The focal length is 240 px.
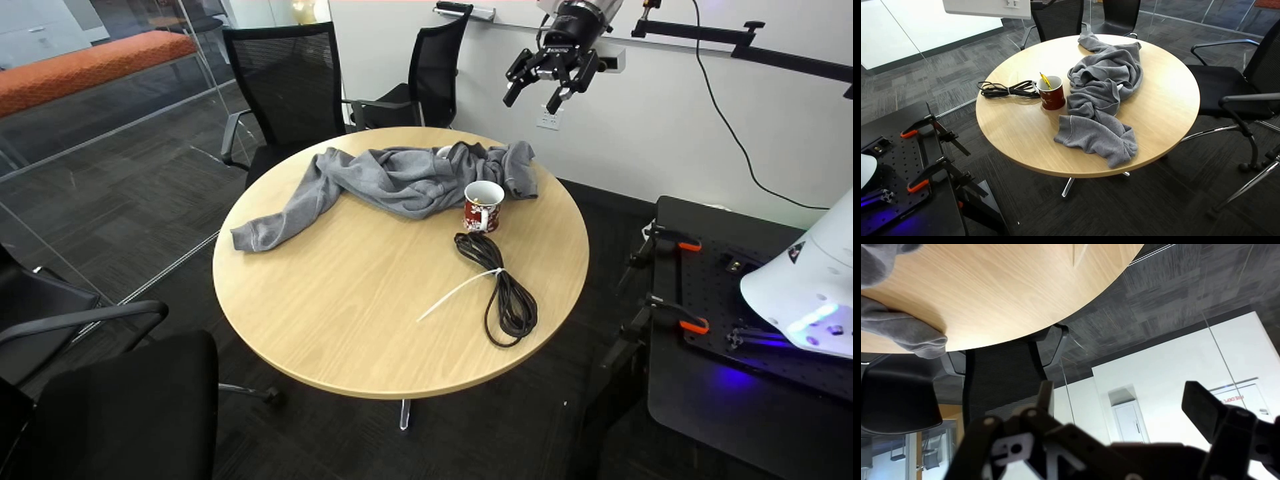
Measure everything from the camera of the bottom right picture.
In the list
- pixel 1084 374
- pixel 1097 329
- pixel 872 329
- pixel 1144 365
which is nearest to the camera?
pixel 872 329

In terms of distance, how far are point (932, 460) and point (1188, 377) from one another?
413.4 cm

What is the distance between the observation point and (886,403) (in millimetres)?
1352

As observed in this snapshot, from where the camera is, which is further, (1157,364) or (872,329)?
(1157,364)

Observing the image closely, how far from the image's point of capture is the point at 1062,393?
3875 mm

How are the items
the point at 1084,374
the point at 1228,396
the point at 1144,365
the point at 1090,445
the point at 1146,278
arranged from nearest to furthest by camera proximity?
the point at 1090,445, the point at 1146,278, the point at 1228,396, the point at 1144,365, the point at 1084,374

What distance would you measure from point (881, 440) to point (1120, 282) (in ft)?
14.375

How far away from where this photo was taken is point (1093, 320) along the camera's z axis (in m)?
2.381

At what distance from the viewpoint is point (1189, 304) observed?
249.2 centimetres

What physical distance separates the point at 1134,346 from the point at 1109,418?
3.532ft

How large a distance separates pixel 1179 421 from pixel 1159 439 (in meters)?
0.344

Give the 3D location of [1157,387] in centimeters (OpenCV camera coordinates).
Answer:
(113.4, 33.8, 320.2)

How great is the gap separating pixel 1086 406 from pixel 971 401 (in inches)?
100.98

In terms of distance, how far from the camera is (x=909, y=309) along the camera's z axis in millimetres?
545

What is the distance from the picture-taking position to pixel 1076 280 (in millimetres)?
575

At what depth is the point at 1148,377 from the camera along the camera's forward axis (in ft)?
10.747

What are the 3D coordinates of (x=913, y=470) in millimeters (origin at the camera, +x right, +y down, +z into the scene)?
(-2208, 1501, 3335)

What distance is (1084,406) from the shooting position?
363.5 centimetres

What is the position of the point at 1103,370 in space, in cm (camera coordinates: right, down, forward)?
(45.8, 11.4, 356.9)

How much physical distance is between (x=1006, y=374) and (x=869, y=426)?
2.402ft

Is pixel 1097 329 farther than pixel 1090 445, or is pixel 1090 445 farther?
pixel 1097 329

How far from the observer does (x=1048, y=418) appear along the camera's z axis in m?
0.112

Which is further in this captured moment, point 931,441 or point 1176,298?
point 931,441
